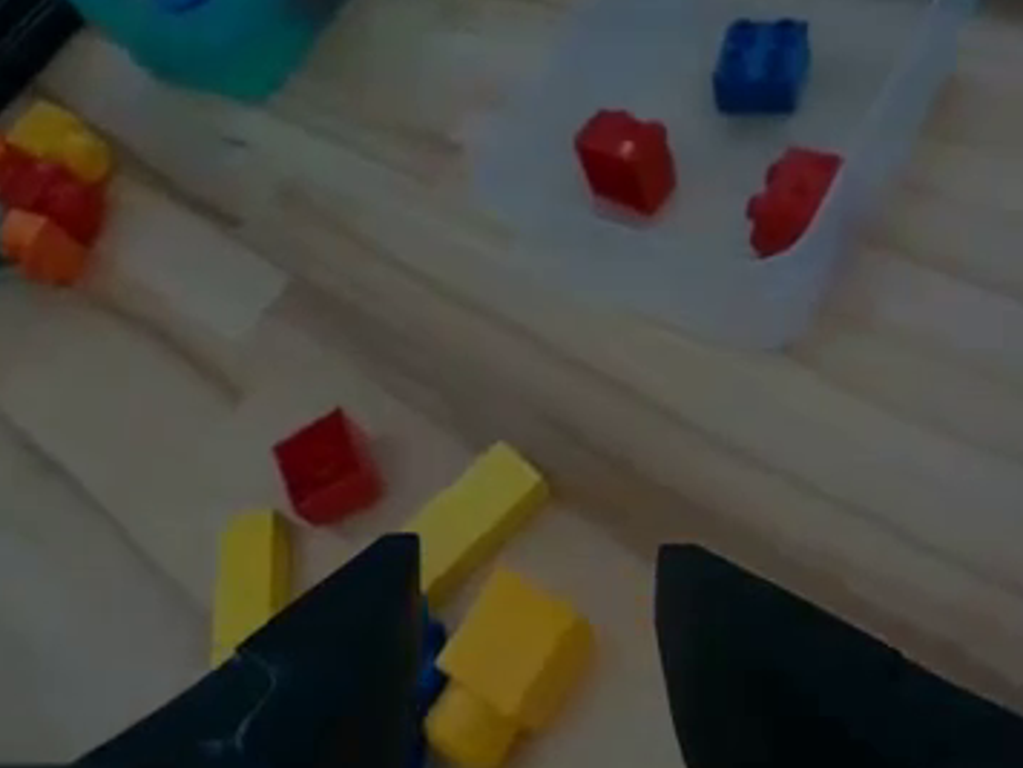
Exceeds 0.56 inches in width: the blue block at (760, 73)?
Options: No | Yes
Yes
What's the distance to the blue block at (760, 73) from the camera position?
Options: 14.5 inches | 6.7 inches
14.5 inches
